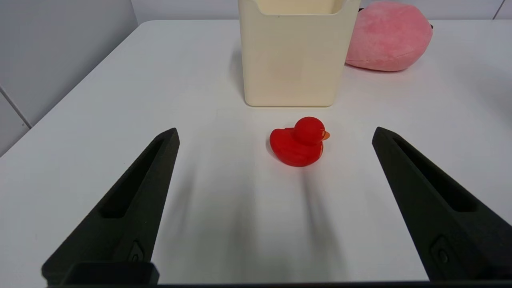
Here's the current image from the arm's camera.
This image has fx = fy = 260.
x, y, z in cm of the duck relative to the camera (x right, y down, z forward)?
3.4, -0.6, 24.4
